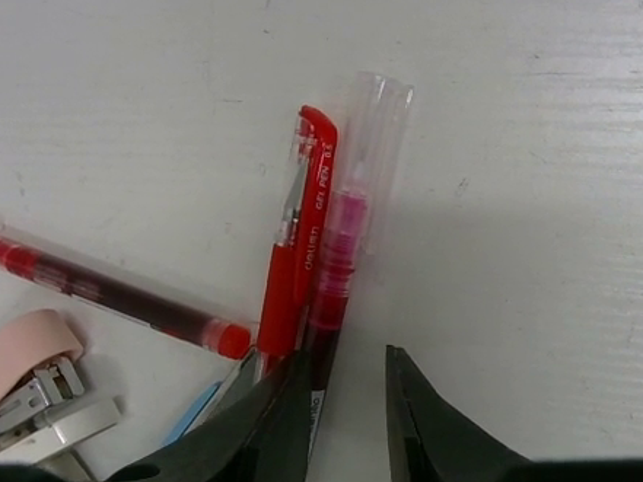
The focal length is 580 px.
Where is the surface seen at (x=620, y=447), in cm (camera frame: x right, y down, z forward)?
(7.3, 5.0, 13.1)

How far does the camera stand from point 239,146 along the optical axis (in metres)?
0.17

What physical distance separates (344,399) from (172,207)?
7.5 cm

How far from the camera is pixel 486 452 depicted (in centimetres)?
7.8

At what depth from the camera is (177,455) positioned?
3.23 inches

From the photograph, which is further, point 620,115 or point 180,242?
point 180,242

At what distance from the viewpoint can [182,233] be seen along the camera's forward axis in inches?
6.86

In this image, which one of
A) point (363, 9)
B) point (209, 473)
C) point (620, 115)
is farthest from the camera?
point (363, 9)

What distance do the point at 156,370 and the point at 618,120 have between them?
0.15m

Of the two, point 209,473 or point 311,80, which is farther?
point 311,80

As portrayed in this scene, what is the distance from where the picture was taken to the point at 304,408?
130 millimetres

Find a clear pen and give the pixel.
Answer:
(353, 195)

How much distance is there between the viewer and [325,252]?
0.498 feet

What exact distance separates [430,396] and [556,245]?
54 mm

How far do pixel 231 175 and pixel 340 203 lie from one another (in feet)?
0.12

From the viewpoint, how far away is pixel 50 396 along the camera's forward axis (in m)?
0.17

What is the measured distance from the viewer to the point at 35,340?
174 millimetres

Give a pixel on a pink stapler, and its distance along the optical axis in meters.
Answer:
(6, 377), 0.174 meters

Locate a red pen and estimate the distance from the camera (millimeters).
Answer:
(289, 245), 153 millimeters

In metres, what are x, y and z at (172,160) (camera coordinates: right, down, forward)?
(-0.043, -0.023, 0.174)

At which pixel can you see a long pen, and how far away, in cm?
(76, 281), 18.2 cm
